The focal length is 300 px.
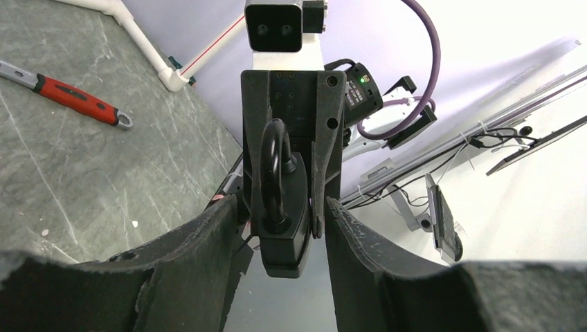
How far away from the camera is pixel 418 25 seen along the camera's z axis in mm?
723

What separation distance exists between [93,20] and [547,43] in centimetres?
104.8

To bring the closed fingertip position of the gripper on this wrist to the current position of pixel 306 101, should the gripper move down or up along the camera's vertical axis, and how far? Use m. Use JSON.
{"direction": "up", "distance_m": 0.069}

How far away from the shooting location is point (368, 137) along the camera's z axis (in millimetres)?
432

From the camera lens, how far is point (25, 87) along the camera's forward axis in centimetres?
37.9

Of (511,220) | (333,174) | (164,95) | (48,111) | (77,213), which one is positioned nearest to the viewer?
(333,174)

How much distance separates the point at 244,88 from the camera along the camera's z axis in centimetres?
22.0

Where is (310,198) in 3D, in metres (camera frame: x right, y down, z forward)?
(0.011, 0.018, 0.179)

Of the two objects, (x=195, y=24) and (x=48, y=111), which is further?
(x=195, y=24)

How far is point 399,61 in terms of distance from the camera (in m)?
0.763

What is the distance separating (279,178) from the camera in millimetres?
117

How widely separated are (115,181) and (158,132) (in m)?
0.160

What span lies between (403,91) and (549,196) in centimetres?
93.2

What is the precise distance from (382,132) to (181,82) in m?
0.443

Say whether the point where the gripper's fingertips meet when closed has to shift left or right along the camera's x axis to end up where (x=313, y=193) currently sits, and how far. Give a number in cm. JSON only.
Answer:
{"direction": "right", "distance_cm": 1.9}

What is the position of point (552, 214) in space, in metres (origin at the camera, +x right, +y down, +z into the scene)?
(0.944, 0.171, 1.076)

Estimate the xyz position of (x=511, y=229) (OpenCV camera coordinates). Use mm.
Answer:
(831, 235, 1121)

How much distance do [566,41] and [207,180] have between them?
94.7 cm

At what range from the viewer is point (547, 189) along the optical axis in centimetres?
102.8

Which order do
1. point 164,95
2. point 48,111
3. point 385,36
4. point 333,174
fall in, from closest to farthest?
point 333,174 → point 48,111 → point 164,95 → point 385,36

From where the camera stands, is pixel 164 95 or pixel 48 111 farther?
pixel 164 95

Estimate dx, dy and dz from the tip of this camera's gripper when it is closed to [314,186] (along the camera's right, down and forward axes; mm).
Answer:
(19, -6, 31)

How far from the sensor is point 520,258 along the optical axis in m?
1.182

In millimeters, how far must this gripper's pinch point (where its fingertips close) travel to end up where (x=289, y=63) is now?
136

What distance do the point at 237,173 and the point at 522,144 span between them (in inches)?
26.80

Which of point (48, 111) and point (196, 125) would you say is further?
point (196, 125)

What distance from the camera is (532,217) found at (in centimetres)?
108.8
